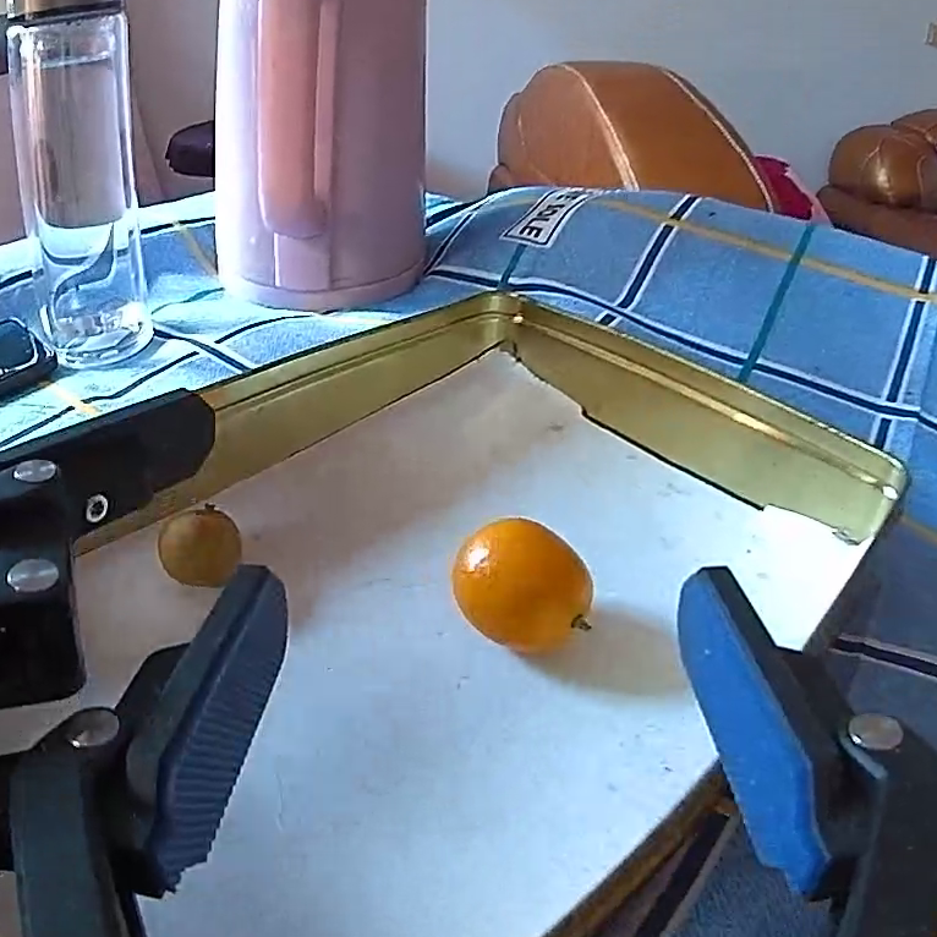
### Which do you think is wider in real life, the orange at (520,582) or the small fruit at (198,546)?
orange

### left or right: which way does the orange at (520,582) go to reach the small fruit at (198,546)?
left

